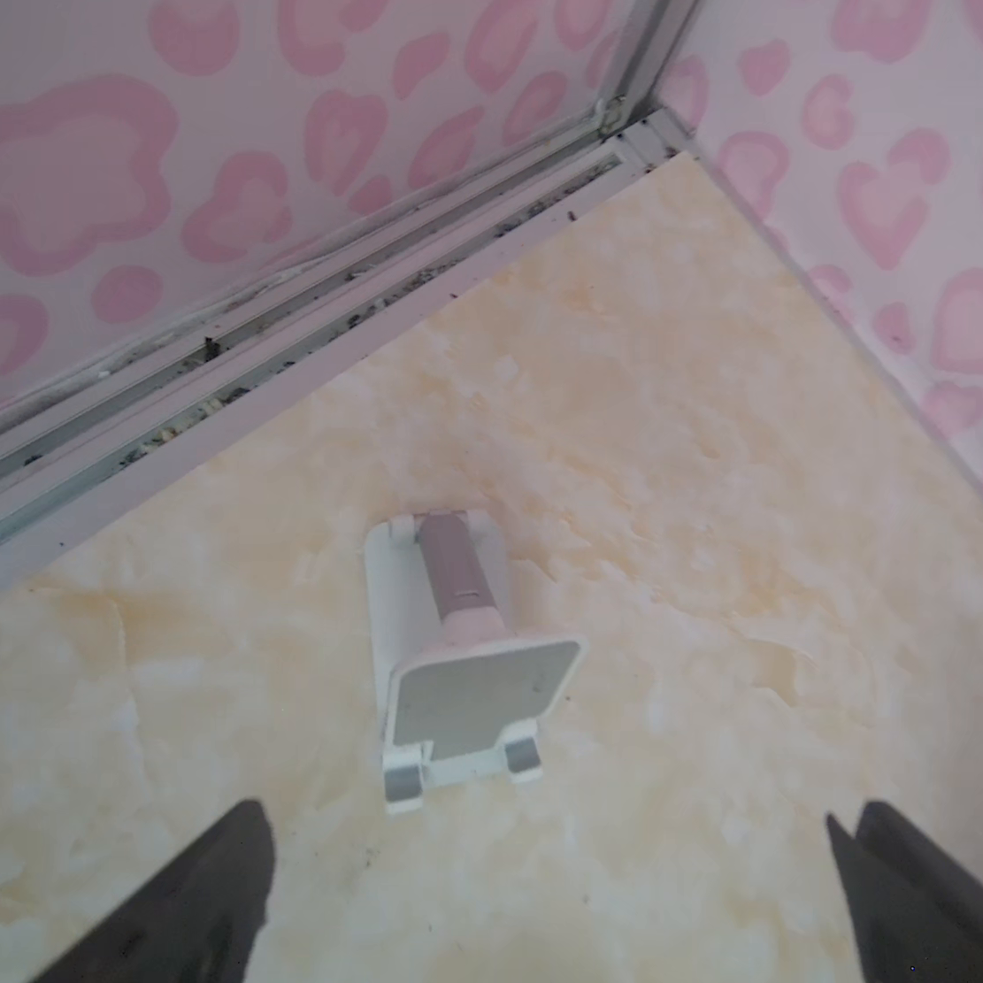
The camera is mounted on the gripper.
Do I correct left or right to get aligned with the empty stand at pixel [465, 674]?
Left, no doubt.
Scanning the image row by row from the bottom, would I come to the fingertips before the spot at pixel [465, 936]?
No.
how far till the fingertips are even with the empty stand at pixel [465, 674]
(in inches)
The empty stand at pixel [465, 674]: 3.4 in.
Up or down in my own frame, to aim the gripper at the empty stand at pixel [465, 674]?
You'd move down.
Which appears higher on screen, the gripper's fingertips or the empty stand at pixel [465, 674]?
In the photo, the empty stand at pixel [465, 674] appears higher than the gripper's fingertips.
